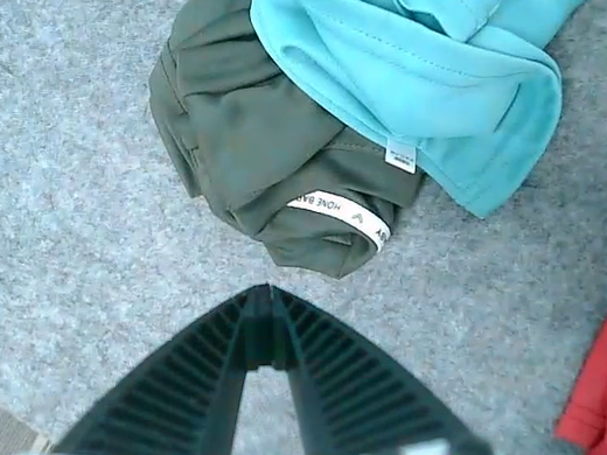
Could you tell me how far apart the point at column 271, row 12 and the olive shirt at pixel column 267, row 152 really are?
Roughly 57 millimetres
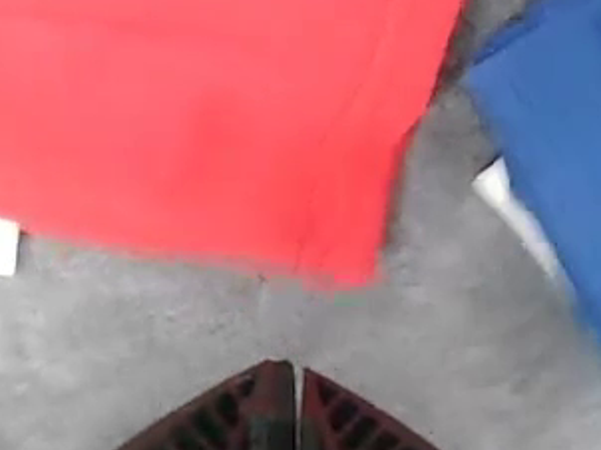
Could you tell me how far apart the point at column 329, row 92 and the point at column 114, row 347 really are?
Roughly 90 millimetres
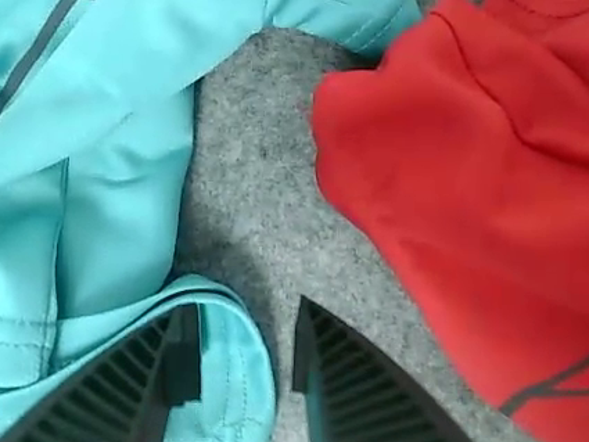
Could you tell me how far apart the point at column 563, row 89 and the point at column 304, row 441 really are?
Roughly 148 millimetres
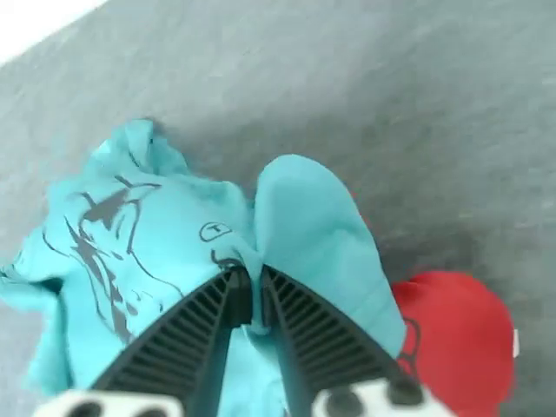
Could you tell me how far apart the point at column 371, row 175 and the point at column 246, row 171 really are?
Roughly 99 millimetres
